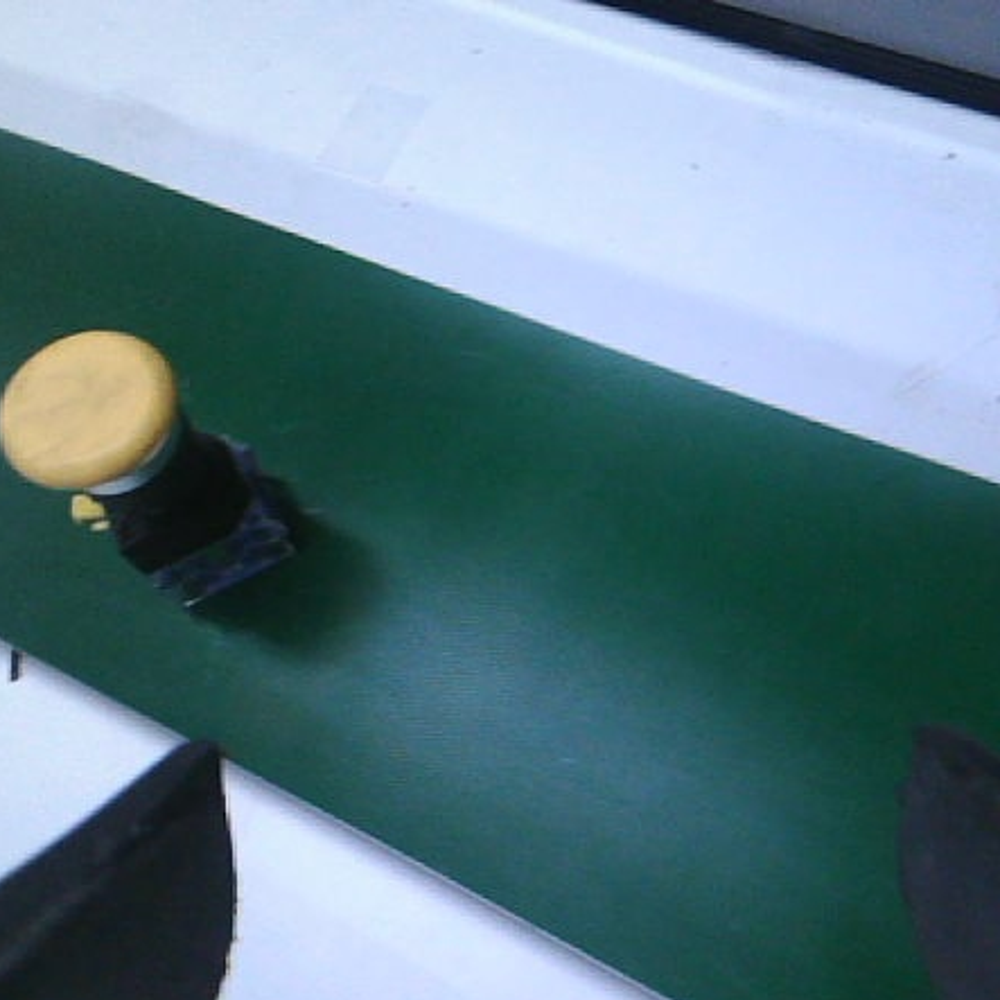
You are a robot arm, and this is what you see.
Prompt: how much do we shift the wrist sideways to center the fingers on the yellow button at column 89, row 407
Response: left 10.5cm

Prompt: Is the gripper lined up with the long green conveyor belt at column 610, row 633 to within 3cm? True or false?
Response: false

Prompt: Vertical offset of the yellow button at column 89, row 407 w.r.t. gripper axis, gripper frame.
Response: up 0.9cm

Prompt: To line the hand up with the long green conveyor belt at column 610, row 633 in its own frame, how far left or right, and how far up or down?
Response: right 0.8cm; down 5.4cm

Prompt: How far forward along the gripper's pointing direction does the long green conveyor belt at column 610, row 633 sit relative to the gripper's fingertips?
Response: 15.2cm

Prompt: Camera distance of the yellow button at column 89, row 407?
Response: 23.8cm

